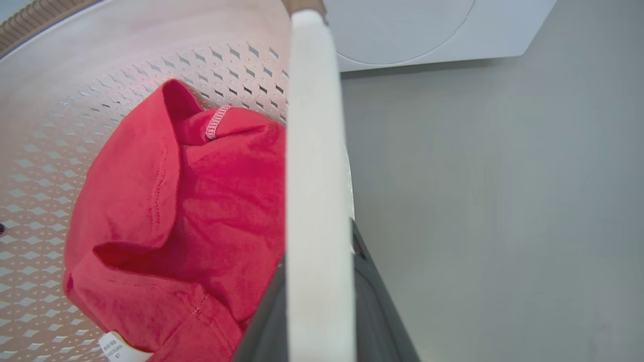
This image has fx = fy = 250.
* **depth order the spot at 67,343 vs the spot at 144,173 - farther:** The spot at 67,343.
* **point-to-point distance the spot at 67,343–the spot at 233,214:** 179 millimeters.
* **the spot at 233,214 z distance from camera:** 157 millimeters.
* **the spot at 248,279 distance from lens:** 153 millimeters.
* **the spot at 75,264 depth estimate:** 146 millimeters.
